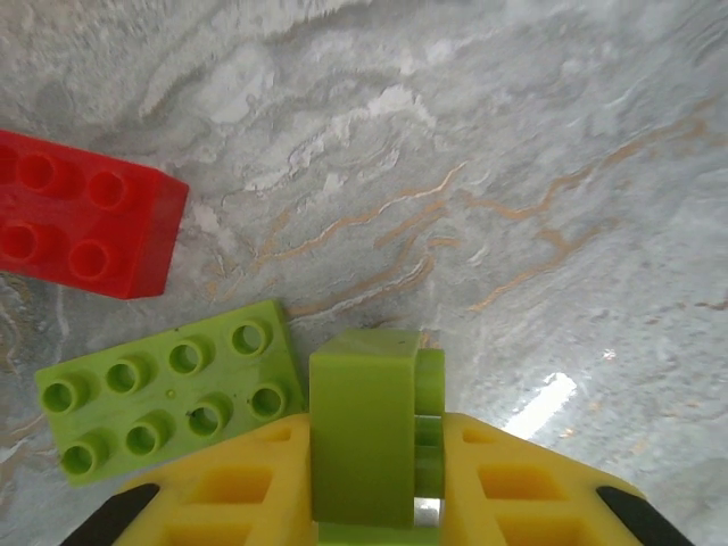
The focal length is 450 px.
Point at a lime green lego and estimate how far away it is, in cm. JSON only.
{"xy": [365, 471], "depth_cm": 8.2}
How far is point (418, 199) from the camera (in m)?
0.12
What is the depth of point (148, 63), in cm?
12.1
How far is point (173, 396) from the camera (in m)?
0.11
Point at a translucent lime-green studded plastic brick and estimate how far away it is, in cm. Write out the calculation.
Pixel: (130, 406)
Edges: (53, 430), (292, 356)
Span in the image = √((292 − 53)² + (430 − 356)²) = 250 px
Physical span ≈ 6.4 cm
Depth = focal length × physical span ÷ span in the image = 450 × 6.4 ÷ 250 = 11.5 cm
